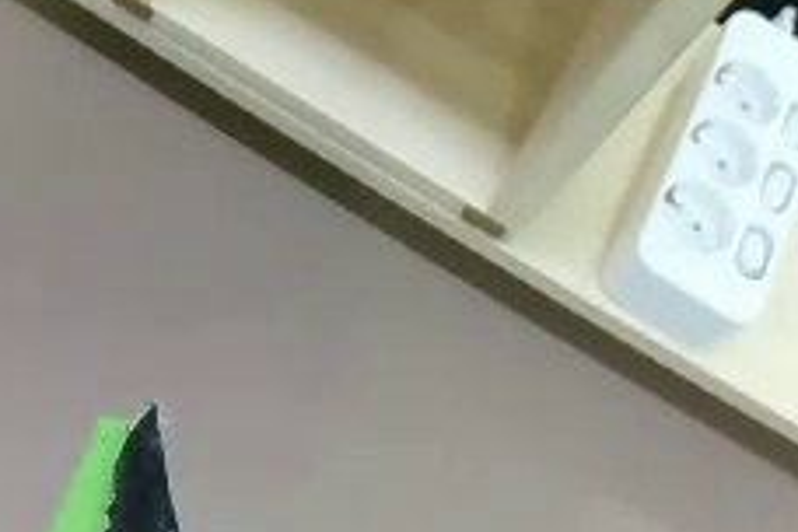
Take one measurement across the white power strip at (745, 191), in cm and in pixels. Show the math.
True size ≈ 7.2 cm
Edges: (667, 151), (795, 217)
Size in the image = √((795 − 667)² + (217 − 151)²) = 144 px
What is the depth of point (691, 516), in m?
0.61
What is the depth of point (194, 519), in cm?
52.6
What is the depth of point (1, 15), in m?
0.61
